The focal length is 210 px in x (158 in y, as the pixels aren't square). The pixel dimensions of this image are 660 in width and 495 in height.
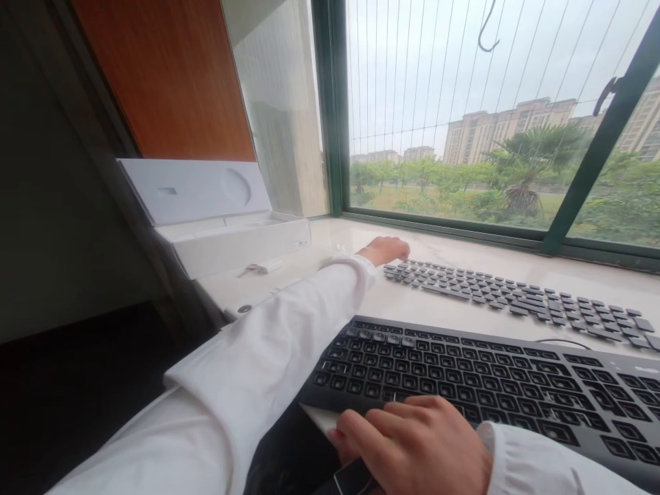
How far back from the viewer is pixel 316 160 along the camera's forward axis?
1.656 metres

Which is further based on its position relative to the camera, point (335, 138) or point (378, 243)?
point (335, 138)

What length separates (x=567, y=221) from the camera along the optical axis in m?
0.480

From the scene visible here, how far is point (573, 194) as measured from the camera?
1.470 ft

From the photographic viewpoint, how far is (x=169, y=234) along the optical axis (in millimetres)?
700

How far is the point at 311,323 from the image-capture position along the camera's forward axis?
244mm

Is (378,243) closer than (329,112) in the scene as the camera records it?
Yes

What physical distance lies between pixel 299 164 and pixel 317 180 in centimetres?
29.8

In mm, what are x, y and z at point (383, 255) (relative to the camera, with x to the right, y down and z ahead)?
(108, 21, 408)

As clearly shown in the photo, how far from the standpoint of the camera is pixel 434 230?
0.840 metres

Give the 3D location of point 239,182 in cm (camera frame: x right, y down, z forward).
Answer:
(-29.3, -28.7, 75.4)

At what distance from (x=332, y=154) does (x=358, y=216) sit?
413 millimetres

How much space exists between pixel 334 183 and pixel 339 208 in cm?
16.6

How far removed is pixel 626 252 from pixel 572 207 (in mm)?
206

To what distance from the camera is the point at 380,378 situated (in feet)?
0.777

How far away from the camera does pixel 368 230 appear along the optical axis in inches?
41.22

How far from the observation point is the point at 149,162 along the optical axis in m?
0.619

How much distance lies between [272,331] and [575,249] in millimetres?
797

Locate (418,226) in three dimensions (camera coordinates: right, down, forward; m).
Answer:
(0.404, -0.128, 0.911)

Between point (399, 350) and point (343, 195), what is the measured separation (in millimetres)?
1044
